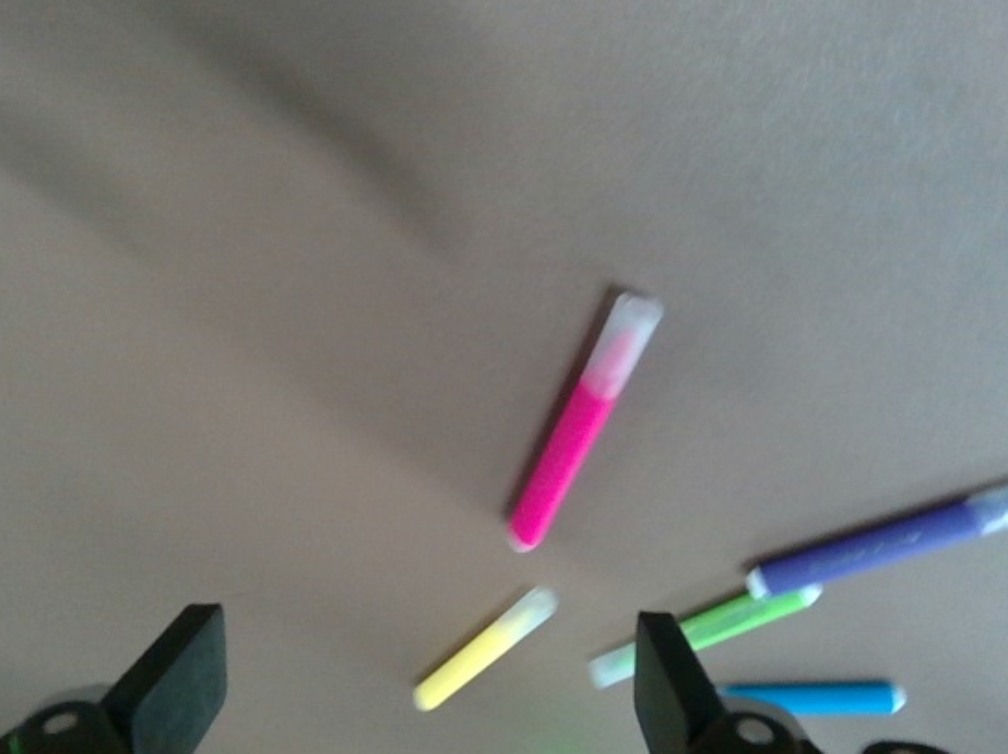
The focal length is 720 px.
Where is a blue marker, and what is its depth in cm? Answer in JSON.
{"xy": [805, 699], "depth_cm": 41.2}
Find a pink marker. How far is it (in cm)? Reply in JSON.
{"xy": [631, 320], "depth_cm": 23.4}
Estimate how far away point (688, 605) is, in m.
0.362
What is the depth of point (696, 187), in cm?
20.8
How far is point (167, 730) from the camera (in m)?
0.124
